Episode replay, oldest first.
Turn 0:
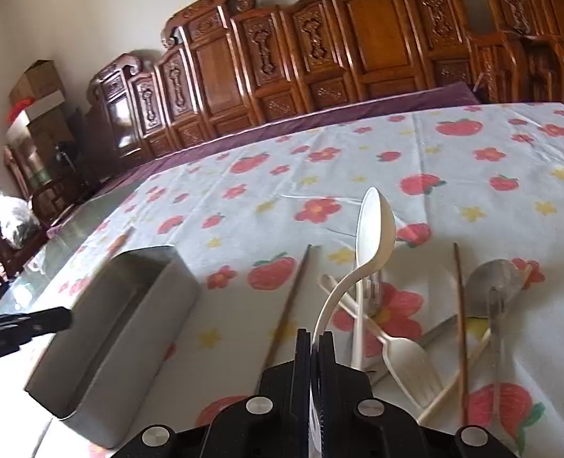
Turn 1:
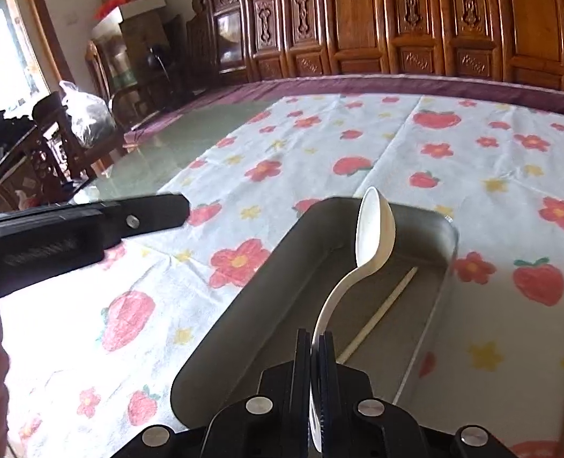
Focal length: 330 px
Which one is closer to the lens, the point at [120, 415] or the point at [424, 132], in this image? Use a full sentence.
Of the two, the point at [120, 415] and the point at [424, 132], the one nearest the camera is the point at [120, 415].
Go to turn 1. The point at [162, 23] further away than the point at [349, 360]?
Yes.
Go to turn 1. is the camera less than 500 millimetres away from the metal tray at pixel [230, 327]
Yes.
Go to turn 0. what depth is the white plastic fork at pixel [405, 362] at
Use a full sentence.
The depth of the white plastic fork at pixel [405, 362] is 175 millimetres.
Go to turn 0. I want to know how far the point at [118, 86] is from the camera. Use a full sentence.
The distance from the camera to the point at [118, 86] is 1603 millimetres.
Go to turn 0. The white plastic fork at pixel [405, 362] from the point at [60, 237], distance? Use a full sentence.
The distance from the white plastic fork at pixel [405, 362] to the point at [60, 237] is 993 millimetres.
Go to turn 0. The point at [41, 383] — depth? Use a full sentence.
Measured from the camera, the point at [41, 383] is 246 millimetres away.
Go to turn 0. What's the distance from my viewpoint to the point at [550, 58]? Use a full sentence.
The distance from the camera to the point at [550, 58] is 526 millimetres.
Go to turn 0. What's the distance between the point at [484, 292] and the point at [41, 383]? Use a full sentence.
The 3D distance between the point at [484, 292] and the point at [41, 383] comes to 414 millimetres.
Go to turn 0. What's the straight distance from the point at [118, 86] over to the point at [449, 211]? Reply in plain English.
Straight-line distance, the point at [118, 86] to the point at [449, 211]: 1888 millimetres.
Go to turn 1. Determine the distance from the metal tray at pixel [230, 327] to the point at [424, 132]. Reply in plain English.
Straight-line distance, the metal tray at pixel [230, 327] to the point at [424, 132]: 401 millimetres.
